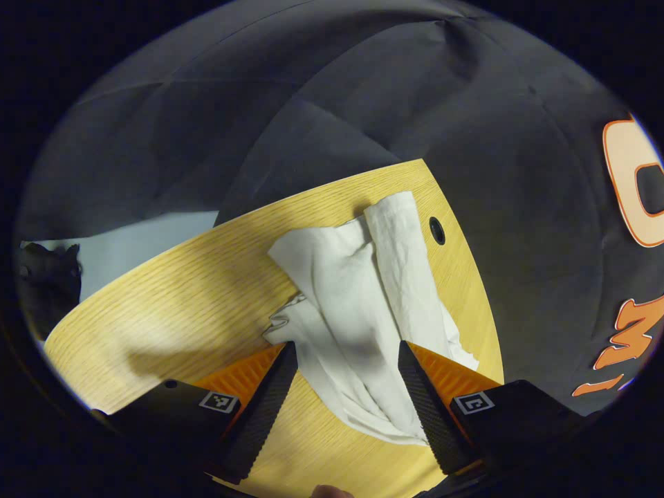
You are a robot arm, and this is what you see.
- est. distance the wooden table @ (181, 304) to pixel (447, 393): 0.165 metres
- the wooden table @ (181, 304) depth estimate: 0.120 metres
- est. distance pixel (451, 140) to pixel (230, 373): 0.521 metres
